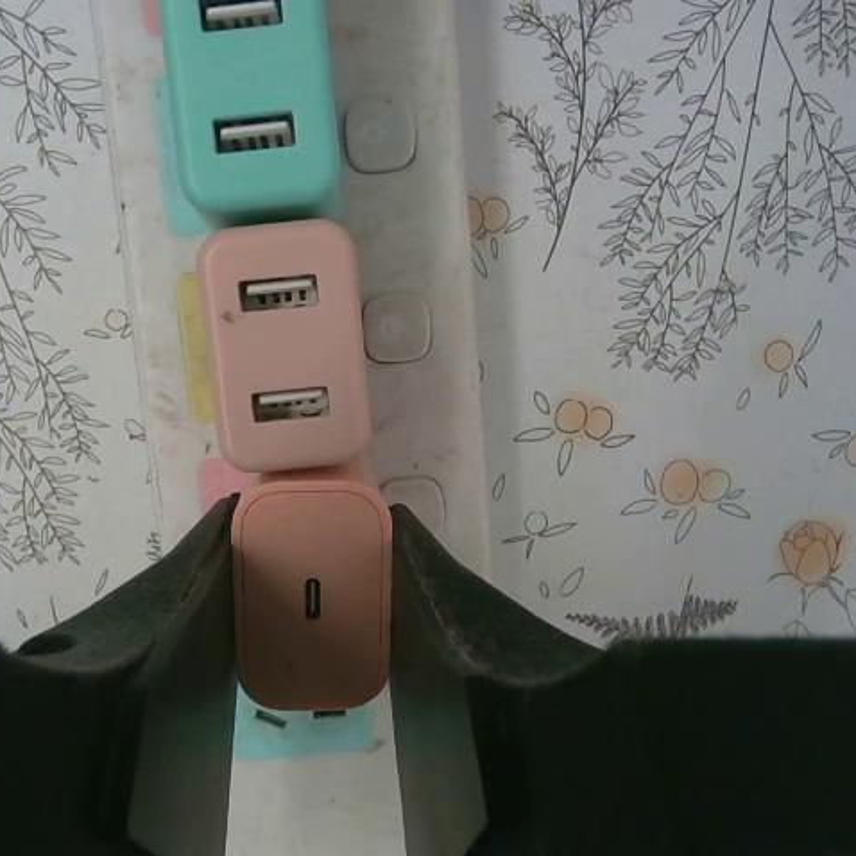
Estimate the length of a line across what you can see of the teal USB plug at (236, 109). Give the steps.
Physical span ≈ 2.5 cm
Opposite edges: (173, 115), (334, 101)
Apparent span = √((334 - 173)² + (115 - 101)²) = 162 px
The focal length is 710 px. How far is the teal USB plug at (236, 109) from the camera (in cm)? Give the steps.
Distance from the camera = focal length · physical span / apparent span = 710 · 2.5 / 162 = 11.0 cm
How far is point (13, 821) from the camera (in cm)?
4.9
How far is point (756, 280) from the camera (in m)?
0.19
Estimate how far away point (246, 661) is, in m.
0.12
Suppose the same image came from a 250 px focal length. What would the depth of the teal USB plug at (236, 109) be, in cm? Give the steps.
Distance from the camera = focal length · physical span / apparent span = 250 · 2.5 / 162 = 3.9 cm
